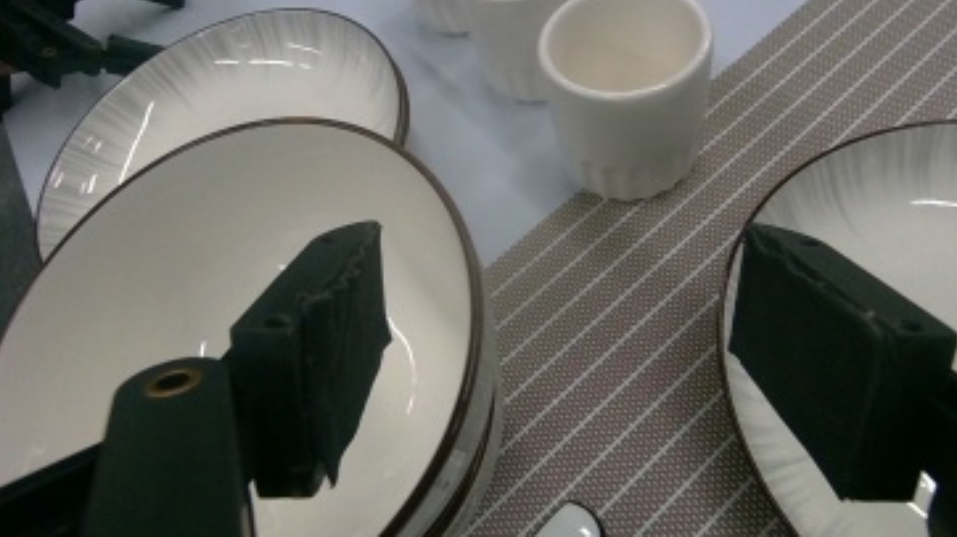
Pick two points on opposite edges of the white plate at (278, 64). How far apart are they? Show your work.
Actual size: about 17.6 cm
Edge pixels: (51, 167), (390, 56)
Size in the image = sqrt((390 - 51)^2 + (167 - 56)^2) = 357 px
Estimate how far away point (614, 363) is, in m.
0.22
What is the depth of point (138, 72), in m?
0.31
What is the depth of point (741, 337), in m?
0.10
